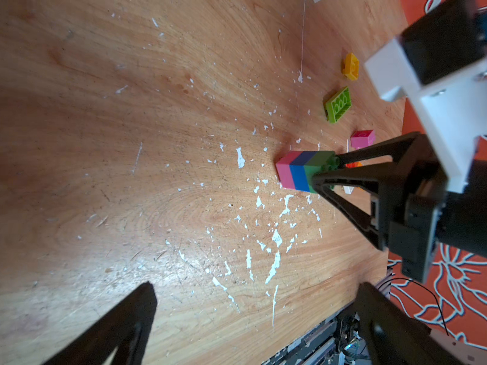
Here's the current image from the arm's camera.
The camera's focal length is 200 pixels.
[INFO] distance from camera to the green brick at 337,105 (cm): 31.6
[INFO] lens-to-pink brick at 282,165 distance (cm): 23.0
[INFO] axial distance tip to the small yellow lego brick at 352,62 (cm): 32.1
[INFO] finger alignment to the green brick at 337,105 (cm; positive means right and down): [12.8, -3.7]
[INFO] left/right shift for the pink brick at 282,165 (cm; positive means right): 3.2
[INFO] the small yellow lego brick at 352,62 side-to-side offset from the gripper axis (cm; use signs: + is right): 16.2
